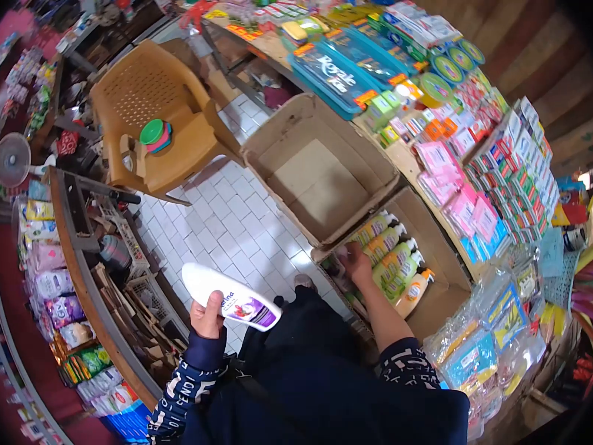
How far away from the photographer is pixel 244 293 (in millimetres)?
320

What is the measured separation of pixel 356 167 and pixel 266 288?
2.816 ft

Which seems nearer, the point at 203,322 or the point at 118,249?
the point at 203,322

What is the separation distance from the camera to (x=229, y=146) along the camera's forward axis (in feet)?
3.312

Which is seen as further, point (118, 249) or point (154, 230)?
point (154, 230)

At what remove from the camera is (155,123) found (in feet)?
3.199

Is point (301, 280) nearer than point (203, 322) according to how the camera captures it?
No

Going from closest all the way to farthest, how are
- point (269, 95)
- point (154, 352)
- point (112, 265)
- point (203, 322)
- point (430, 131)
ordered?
point (203, 322) < point (430, 131) < point (154, 352) < point (112, 265) < point (269, 95)

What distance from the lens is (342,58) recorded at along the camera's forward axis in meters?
0.504

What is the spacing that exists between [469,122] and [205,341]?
834 millimetres

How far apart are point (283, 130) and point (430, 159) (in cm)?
43.9

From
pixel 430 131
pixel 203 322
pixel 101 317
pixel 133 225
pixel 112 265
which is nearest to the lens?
pixel 203 322

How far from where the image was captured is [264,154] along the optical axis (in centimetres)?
71.2

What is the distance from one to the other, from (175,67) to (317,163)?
87.0 cm

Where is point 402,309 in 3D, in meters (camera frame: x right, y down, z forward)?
(0.353, 0.286, 0.652)

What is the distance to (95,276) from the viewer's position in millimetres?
684

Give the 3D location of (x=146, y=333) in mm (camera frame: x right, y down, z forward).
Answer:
(-704, 532, 812)

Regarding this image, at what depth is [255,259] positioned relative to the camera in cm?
132.5

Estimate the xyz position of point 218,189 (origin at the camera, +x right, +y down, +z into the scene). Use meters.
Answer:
(-0.497, -0.210, 1.375)

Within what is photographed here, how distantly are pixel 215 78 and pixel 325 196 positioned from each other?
52.52 inches

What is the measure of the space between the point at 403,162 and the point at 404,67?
29.5cm

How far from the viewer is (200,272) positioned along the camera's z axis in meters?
0.295

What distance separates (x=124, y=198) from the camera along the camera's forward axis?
1269mm
